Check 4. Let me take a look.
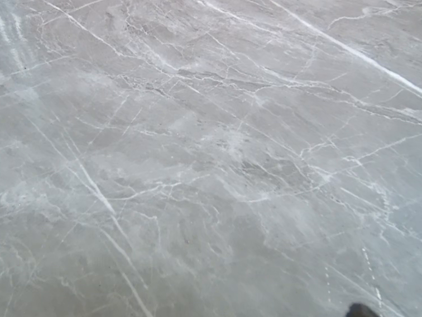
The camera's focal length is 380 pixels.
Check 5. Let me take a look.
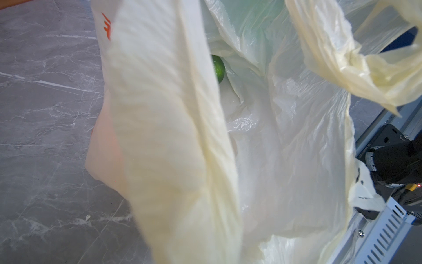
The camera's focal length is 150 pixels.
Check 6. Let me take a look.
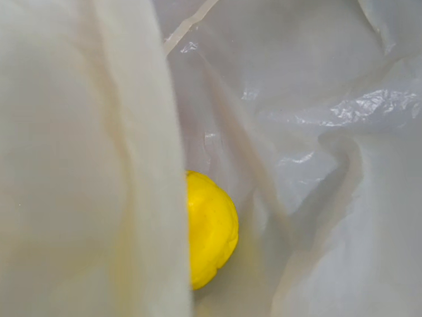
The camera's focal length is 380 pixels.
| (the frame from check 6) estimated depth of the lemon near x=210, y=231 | 9.2 inches |
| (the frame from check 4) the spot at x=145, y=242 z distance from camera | 7.6 inches |
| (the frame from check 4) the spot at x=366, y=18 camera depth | 11.8 inches |
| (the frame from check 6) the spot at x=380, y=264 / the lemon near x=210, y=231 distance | 4.5 inches |
